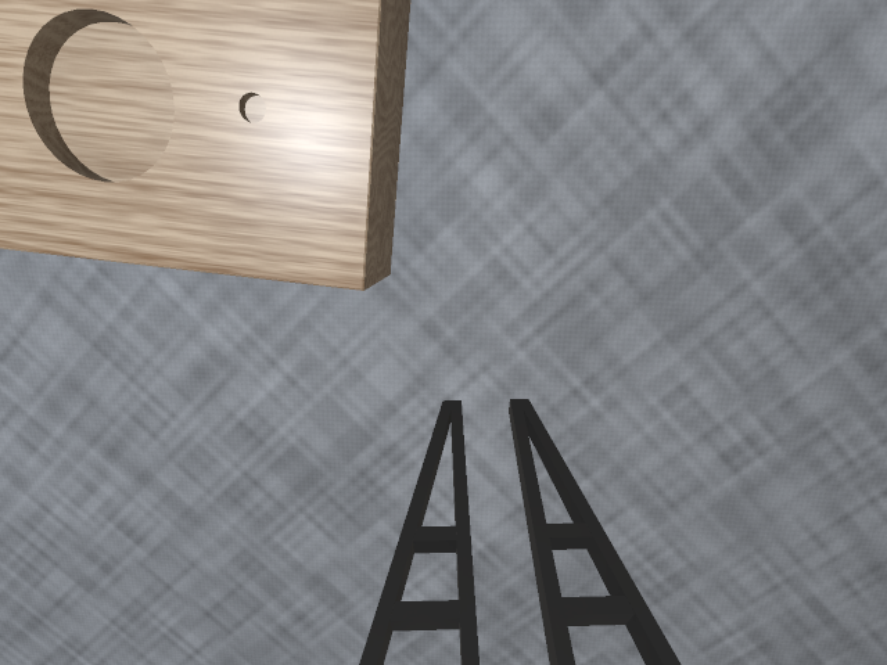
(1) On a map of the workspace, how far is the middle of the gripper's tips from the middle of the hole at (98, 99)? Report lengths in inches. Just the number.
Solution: 5.2
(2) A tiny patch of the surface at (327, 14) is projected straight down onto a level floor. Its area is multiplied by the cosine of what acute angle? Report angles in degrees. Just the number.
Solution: 0
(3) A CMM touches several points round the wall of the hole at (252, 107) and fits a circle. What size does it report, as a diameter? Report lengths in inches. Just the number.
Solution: 0.3
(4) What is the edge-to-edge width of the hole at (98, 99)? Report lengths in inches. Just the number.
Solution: 1.8
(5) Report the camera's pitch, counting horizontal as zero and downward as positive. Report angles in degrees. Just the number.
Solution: 75
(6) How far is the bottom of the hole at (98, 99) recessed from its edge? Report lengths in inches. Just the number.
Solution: 0.3
